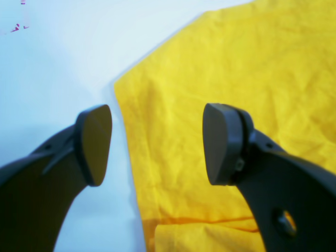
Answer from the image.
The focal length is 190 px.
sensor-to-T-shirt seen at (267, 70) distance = 186 millimeters
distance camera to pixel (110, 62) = 230 millimeters
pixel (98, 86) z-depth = 233 millimeters
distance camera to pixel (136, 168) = 214 millimeters
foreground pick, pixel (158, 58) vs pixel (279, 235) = pixel (279, 235)
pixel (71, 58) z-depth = 243 millimeters
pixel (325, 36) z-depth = 175 millimeters
